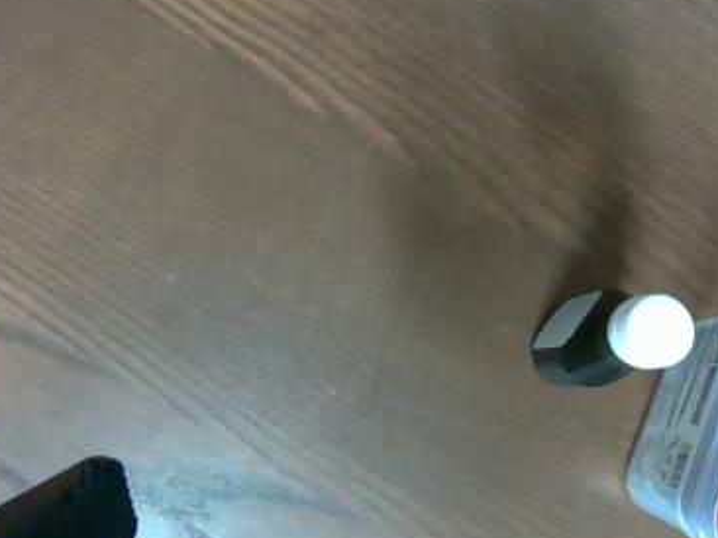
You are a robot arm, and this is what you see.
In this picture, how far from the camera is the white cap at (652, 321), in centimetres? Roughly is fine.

26

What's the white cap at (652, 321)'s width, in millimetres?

34

